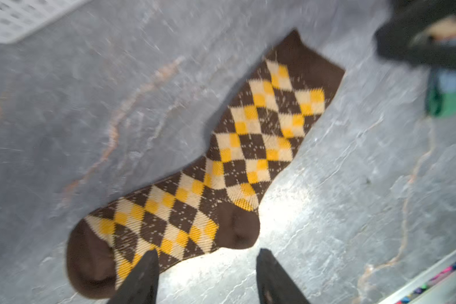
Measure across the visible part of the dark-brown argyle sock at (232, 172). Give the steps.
Real span ≈ 31.3 cm
Edges: (93, 299), (344, 71)
Span in the image = √((344 − 93)² + (299 − 71)²) = 339 px
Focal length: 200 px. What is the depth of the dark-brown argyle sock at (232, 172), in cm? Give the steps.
Depth = focal length × real span / span in the image = 200 × 31.3 / 339 = 18.5 cm
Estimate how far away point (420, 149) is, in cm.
20.2
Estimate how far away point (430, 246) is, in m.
0.20
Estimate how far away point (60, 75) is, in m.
0.19
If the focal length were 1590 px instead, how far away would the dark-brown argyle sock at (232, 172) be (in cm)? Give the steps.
Depth = focal length × real span / span in the image = 1590 × 31.3 / 339 = 146.8 cm
